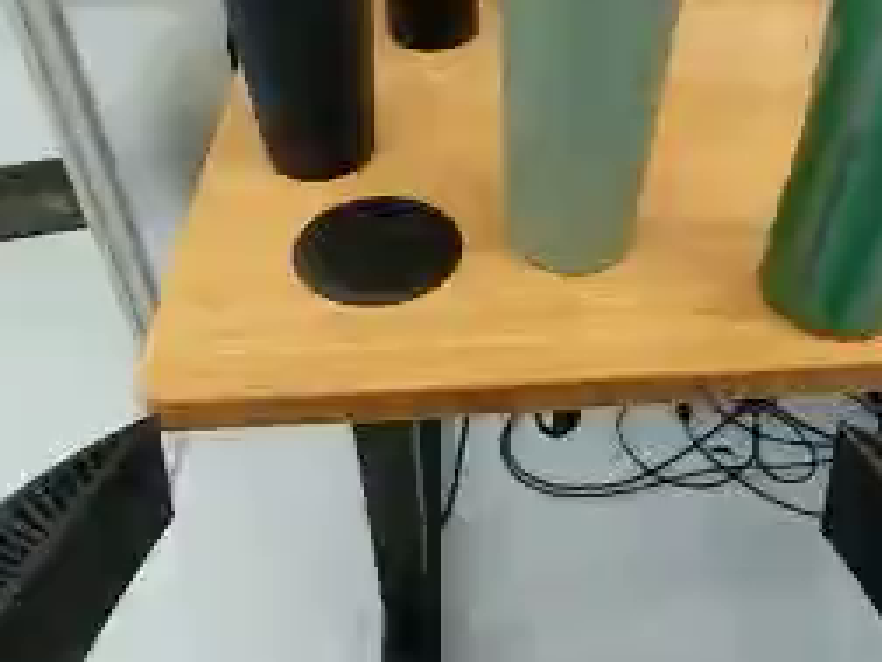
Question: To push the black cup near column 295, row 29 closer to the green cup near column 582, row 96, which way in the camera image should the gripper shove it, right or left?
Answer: Right

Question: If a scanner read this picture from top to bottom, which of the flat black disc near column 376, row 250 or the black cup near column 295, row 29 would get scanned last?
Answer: The flat black disc

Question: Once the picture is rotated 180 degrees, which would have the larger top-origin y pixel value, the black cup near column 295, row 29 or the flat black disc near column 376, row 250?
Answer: The black cup

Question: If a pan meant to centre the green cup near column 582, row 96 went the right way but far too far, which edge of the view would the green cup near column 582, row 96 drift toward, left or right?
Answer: Left

